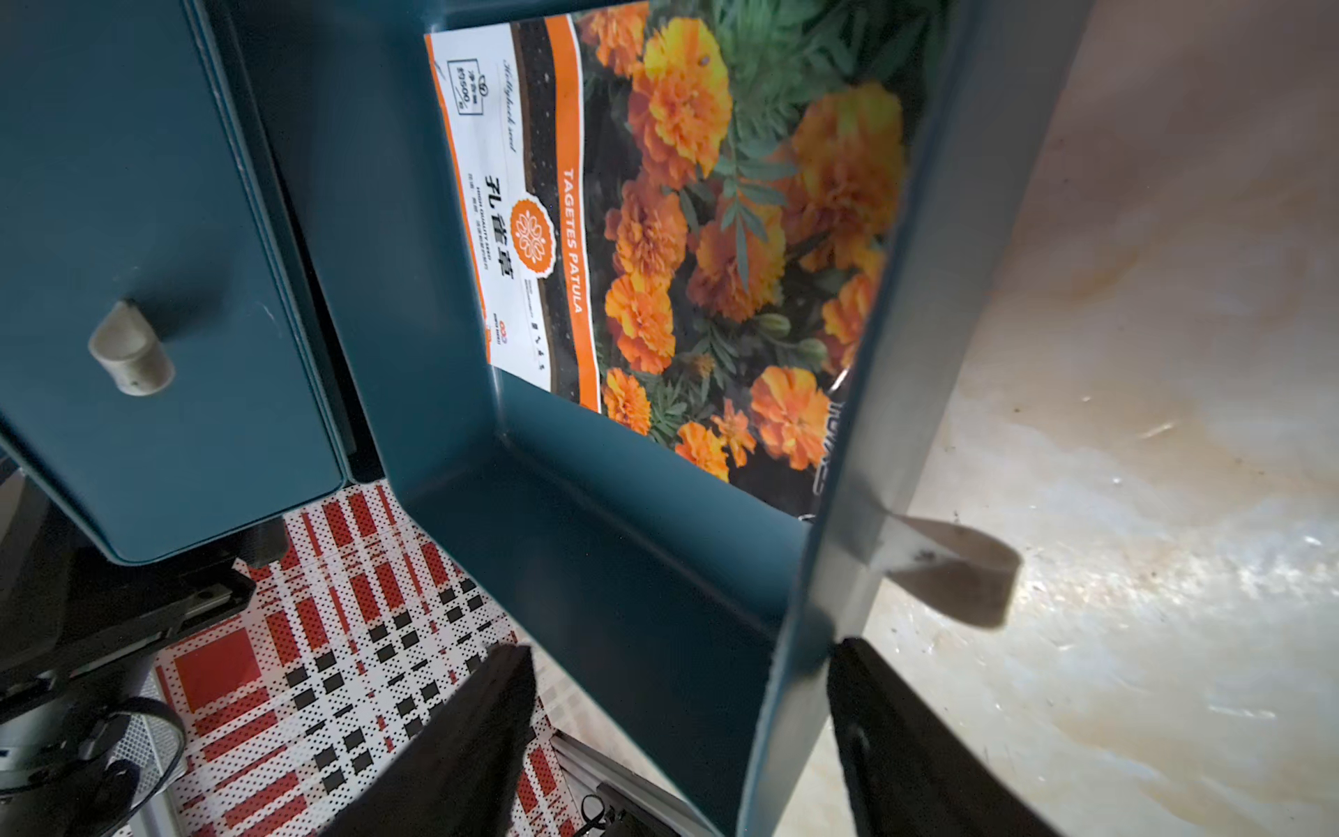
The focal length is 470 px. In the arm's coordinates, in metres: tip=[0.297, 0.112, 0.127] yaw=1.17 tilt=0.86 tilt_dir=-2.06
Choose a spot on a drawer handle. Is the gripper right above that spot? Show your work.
Drawer handle: pixel (123, 344)
Where the gripper would land: (929, 478)
Offset right in the picture ≈ -0.146 m
Offset up in the picture ≈ 0.049 m
Picture right, in the arm's axes = (cos(yaw), sin(yaw)) = (cos(1.17), sin(1.17)) = (0.390, 0.921)
Picture up, in the arm's axes = (-sin(yaw), cos(yaw)) = (-0.921, 0.390)
Move = offset right * picture right + offset up * picture up = -0.146 * (0.390, 0.921) + 0.049 * (-0.921, 0.390) = (-0.102, -0.115) m
Goal = tip + move = (0.297, 0.112) + (-0.102, -0.115) = (0.195, -0.003) m
Distance to move = sqrt((-0.102)^2 + (-0.115)^2) = 0.154 m
Lined up (within 0.02 m)? 0.154 >= 0.02, so no
